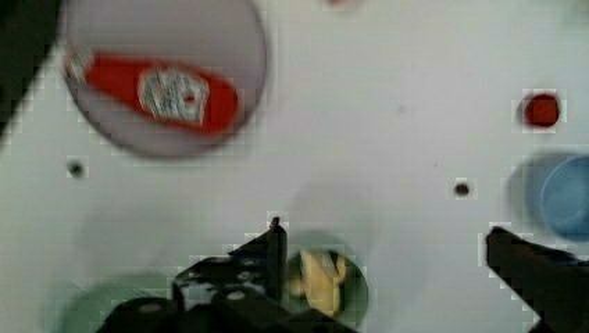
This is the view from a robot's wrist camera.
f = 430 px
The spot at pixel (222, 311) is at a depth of 95 mm.
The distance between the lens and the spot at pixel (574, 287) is 122 mm.
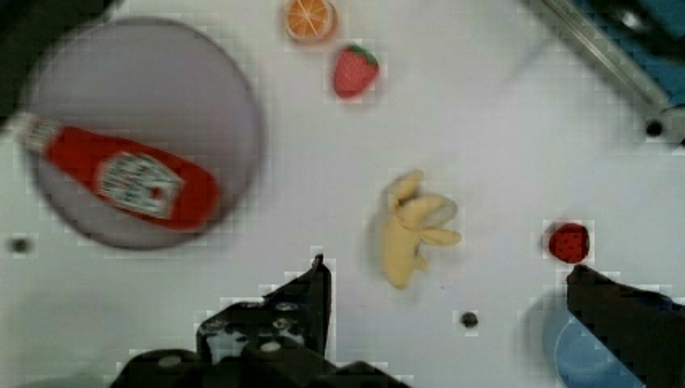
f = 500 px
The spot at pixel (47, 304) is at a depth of 539 mm.
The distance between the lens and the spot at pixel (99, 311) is 542 mm.
